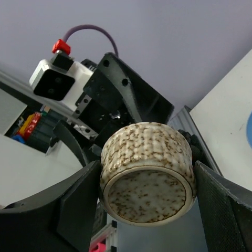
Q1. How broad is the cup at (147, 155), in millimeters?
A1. About 58 mm.

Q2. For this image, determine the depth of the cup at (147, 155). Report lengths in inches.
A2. About 4.7 in.

